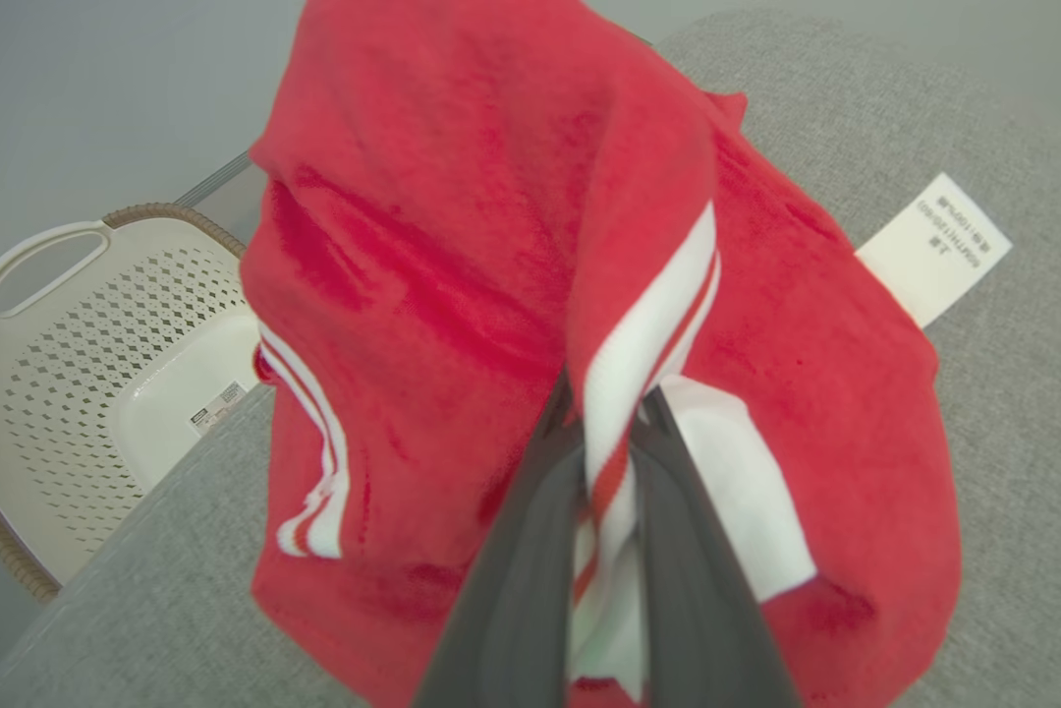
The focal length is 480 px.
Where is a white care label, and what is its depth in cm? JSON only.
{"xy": [931, 247], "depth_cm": 11.3}
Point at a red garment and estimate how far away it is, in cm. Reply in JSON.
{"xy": [435, 245], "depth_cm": 12.9}
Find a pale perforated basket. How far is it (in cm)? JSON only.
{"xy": [72, 325], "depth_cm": 41.6}
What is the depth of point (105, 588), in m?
0.13
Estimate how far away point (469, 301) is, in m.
0.13
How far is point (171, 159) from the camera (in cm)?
43.8
